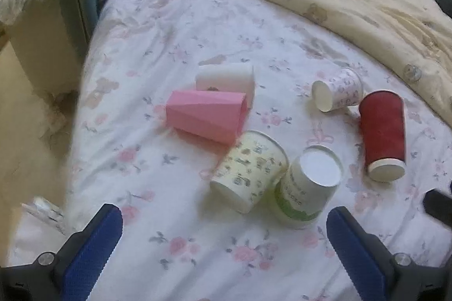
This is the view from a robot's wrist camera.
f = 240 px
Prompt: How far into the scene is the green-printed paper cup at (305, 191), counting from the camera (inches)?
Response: 8.7 in

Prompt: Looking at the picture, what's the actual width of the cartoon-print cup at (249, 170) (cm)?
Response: 8.1 cm

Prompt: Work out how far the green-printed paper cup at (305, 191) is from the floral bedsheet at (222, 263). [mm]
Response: 111 mm

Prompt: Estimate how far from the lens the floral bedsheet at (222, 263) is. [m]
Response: 0.224 m

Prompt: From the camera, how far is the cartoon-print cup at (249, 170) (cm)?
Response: 23.9 cm

